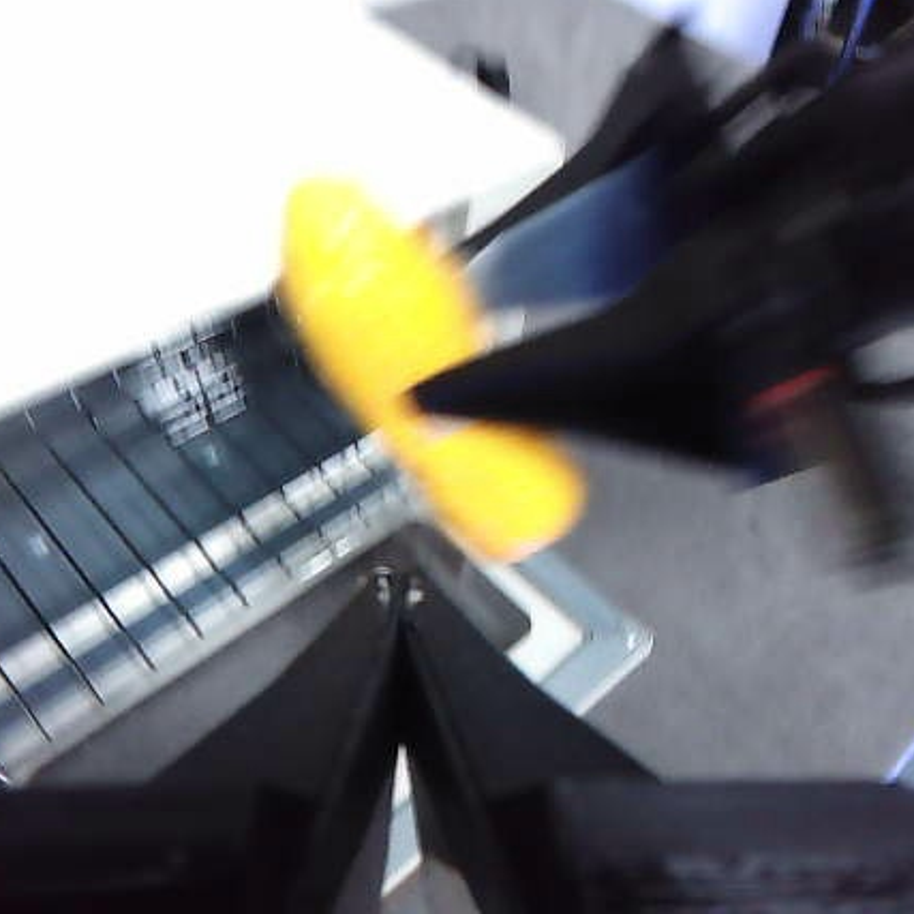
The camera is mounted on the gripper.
jaw tips to the corn at pixel 379,294 forward along the gripper's axis	121 millimetres
wrist-cam TCP alignment to the corn at pixel 379,294	left by 6 millimetres and up by 14 millimetres
jaw alignment to the open oven at pixel 22,168	left by 154 millimetres and up by 21 millimetres
the open oven at pixel 22,168 offset from fingertips along pointing direction	298 millimetres
